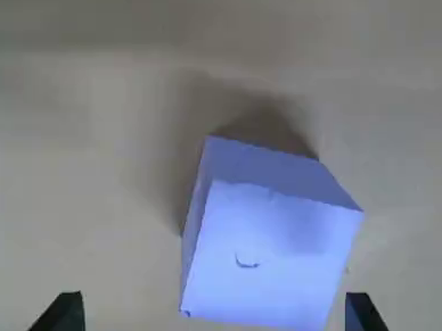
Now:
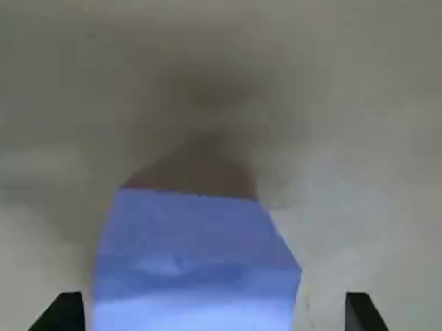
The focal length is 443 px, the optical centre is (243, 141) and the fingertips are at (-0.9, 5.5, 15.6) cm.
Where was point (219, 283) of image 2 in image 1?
[294, 213]
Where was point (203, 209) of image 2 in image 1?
[275, 162]
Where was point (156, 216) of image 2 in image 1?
[243, 158]
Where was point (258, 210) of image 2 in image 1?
[320, 166]
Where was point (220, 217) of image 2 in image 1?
[291, 169]
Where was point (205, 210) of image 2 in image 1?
[277, 163]
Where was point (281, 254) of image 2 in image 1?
[344, 199]
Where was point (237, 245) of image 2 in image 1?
[311, 190]
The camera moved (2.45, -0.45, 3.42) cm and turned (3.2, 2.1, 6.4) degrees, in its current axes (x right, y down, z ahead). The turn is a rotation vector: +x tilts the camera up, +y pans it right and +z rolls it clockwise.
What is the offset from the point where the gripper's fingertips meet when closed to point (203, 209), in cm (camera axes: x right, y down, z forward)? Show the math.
Same point in image 1: (275, 162)
Lens distortion: small
Corrected for the turn = (275, 162) rotated by (-3.2, -2.1, -6.4) degrees = (262, 184)
Parallax in x = 262 − 203 = 59 px
Pixels from centre = 262 − 243 = 19 px
Depth = (focal length × move right − pixels from centre × move ahead) ÷ parallax = (443 × 2.45 − 19 × 3.42) ÷ 59 = (1085.35 − 64.98) ÷ 59 = 1020.37 ÷ 59 = 17.3 cm
Right of the camera = (x − centre x) × depth ÷ focal length = (203 − 243) × 17.3 ÷ 443 = -1.6 cm
Down from the camera = (y − centre y) × depth ÷ focal length = (209 − 141) × 17.3 ÷ 443 = 2.7 cm
Offset = (right, down, depth) − fingertips = (-1.6, 2.7, 17.3) − (-0.9, 5.5, 15.6) = (-0.7, -2.8, 1.7) cm
Between the fingers? no
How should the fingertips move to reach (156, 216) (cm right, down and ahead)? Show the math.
Same point in image 1: (243, 158)
Lens distortion: small
Corrected for the turn = (243, 158) rotated by (-3.2, -2.1, -6.4) degrees = (230, 184)
Parallax in x = 230 − 156 = 74 px
Pixels from centre = 230 − 243 = -13 px
Depth = (focal length × move right − pixels from centre × move ahead) ÷ parallax = (443 × 2.45 − (-13) × 3.42) ÷ 74 = (1085.35 − (-44.46)) ÷ 74 = 1129.81 ÷ 74 = 15.3 cm
Right of the camera = (x − centre x) × depth ÷ focal length = (156 − 243) × 15.3 ÷ 443 = -3.0 cm
Down from the camera = (y − centre y) × depth ÷ focal length = (216 − 141) × 15.3 ÷ 443 = 2.6 cm
Offset = (right, down, depth) − fingertips = (-3.0, 2.6, 15.3) − (-0.9, 5.5, 15.6) = (-2.1, -2.9, -0.3) cm
Between the fingers? no
